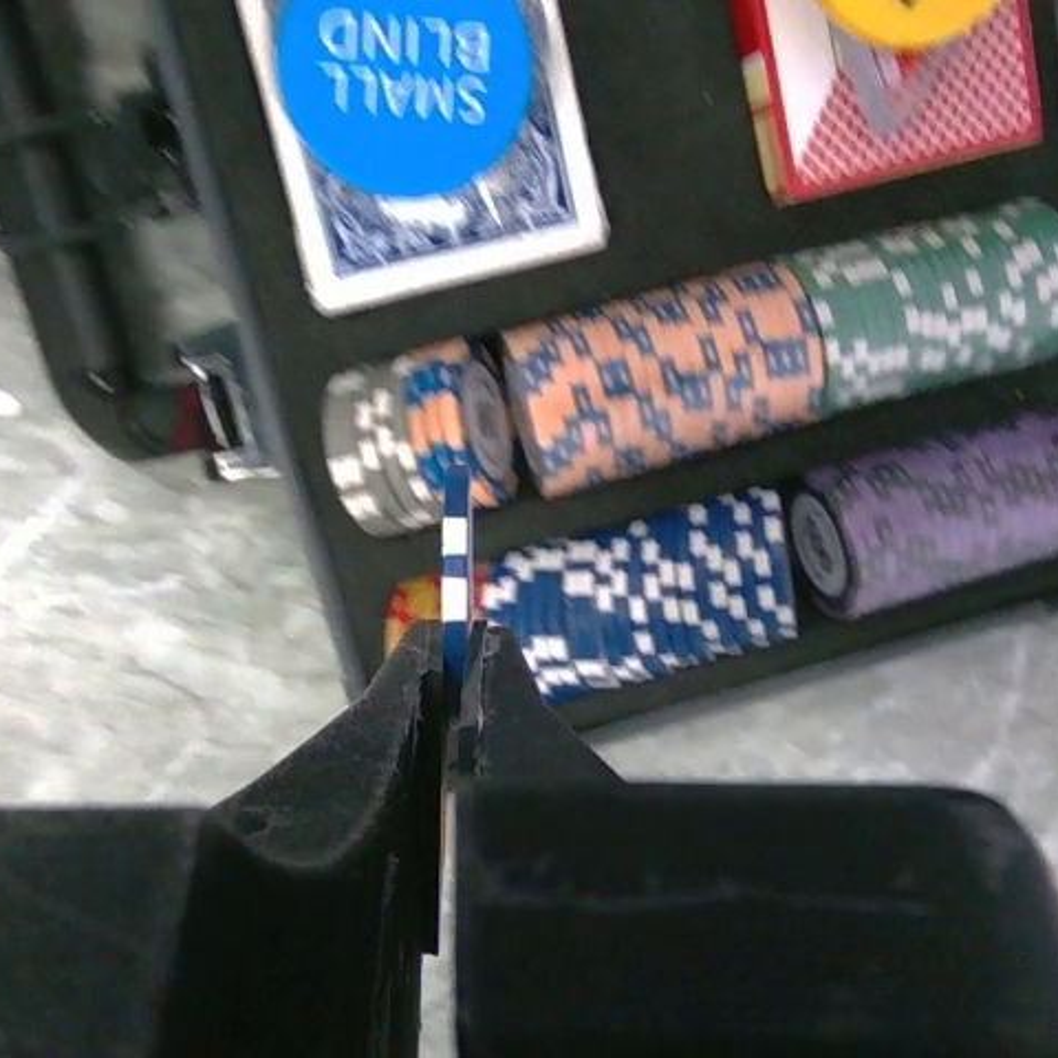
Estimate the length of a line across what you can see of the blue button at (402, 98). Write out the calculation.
Actual size ~ 4.9 cm
Opposite edges: (283, 98), (530, 98)
Size in pixels = 530 - 283 = 247 px
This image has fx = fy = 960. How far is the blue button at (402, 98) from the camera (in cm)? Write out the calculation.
Distance from the camera = focal length * actual size / size in pixels = 960 * 4.9 / 247 = 19.0 cm
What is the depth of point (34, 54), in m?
0.227
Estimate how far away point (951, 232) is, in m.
0.222
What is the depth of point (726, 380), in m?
0.212
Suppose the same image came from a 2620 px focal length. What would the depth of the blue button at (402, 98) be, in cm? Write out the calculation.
Distance from the camera = focal length * actual size / size in pixels = 2620 * 4.9 / 247 = 52.0 cm
